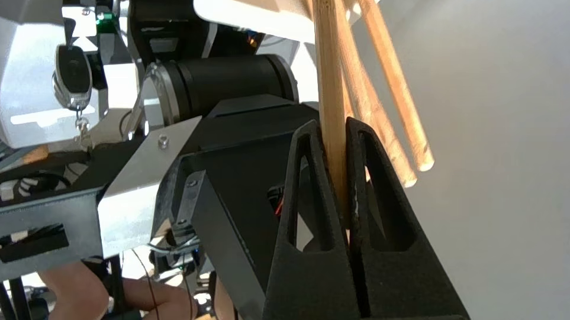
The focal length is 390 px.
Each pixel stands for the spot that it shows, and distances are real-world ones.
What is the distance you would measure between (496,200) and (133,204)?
0.995 ft

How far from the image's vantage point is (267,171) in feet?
1.266

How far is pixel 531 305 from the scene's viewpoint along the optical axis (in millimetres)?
146

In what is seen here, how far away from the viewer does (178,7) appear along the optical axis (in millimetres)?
602

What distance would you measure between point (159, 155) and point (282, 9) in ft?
0.828

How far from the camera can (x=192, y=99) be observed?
16.73 inches

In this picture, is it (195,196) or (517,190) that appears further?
(195,196)

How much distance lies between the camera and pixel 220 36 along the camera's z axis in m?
0.636

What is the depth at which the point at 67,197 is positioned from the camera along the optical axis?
312mm

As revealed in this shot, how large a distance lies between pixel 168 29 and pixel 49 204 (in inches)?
16.19

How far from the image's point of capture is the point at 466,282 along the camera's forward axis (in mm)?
164

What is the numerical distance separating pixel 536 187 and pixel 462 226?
3.4 cm

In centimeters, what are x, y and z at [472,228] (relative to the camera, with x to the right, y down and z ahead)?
(7.9, 2.9, 16.1)

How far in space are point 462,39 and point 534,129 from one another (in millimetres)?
47

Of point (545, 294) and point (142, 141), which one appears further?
point (142, 141)

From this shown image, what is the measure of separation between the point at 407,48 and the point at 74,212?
0.984ft

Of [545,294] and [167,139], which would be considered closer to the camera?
[545,294]

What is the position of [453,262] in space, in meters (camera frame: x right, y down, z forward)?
(0.074, 0.045, 0.168)

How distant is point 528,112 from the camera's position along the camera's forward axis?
0.465 ft

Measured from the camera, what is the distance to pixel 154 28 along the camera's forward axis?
0.622 meters

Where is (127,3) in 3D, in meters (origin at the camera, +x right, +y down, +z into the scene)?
(-0.233, -0.231, 0.563)
